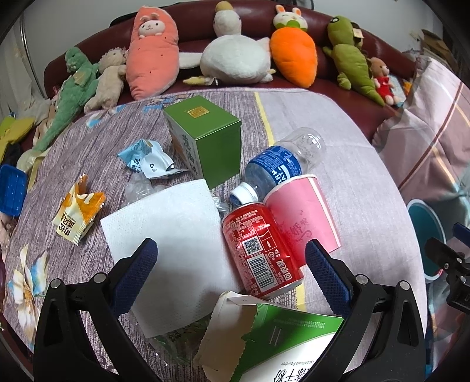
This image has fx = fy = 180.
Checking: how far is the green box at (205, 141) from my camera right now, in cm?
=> Approximately 18.2 centimeters.
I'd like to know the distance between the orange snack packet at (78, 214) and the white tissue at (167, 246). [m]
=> Approximately 0.139 meters.
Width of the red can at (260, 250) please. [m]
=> Approximately 0.052 meters.
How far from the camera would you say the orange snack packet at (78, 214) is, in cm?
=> Approximately 17.0 centimeters.
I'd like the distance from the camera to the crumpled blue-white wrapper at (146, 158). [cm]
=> Approximately 24.1 centimeters.
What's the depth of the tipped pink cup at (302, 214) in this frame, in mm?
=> Approximately 162 millimeters.
